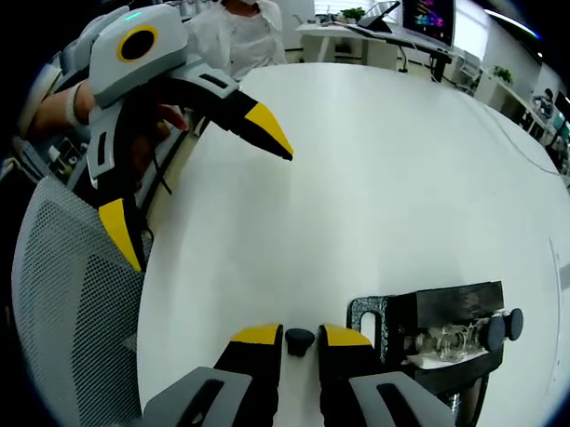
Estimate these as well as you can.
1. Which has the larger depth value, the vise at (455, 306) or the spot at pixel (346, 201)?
spot at pixel (346, 201)
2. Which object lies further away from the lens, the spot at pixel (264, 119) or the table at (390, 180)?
table at (390, 180)
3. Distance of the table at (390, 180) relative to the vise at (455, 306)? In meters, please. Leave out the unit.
0.127
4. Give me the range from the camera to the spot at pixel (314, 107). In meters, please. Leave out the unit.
0.244
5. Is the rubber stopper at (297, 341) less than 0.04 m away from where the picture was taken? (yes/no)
no
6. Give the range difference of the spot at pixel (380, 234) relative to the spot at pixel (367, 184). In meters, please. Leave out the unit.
-0.026
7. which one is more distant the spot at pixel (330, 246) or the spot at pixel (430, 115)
spot at pixel (430, 115)
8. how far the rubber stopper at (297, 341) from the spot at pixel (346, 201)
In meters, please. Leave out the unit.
0.114
